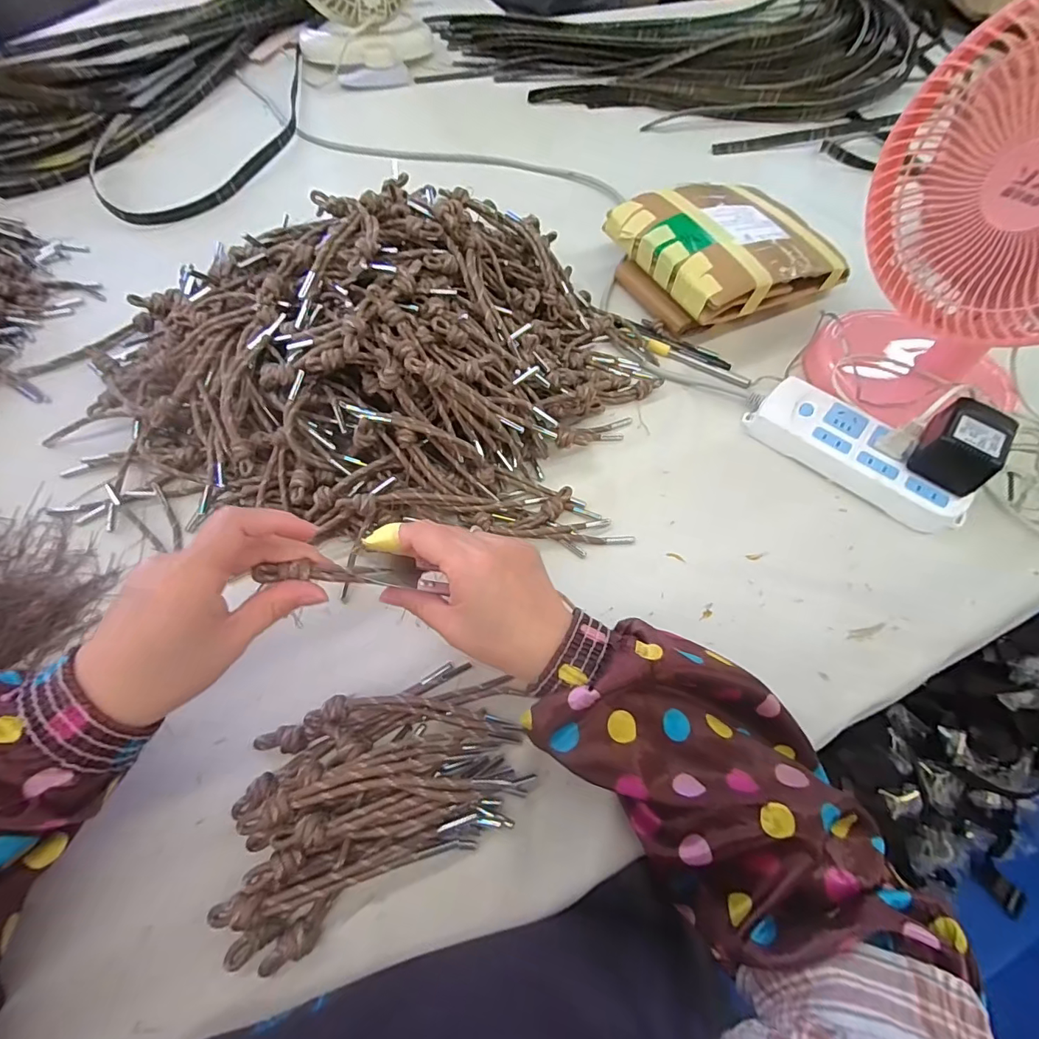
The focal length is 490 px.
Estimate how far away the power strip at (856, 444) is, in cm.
45.3
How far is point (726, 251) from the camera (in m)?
0.532
